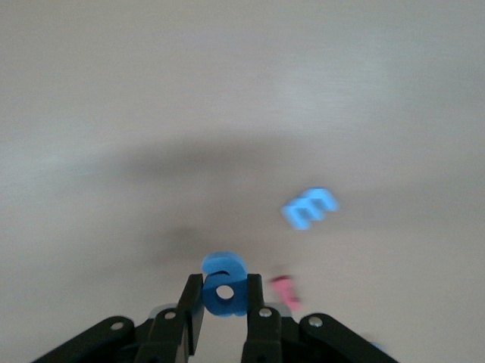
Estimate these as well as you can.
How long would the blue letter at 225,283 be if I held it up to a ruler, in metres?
~0.033 m
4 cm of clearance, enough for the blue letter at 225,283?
yes
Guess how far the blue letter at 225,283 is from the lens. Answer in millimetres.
~150 mm
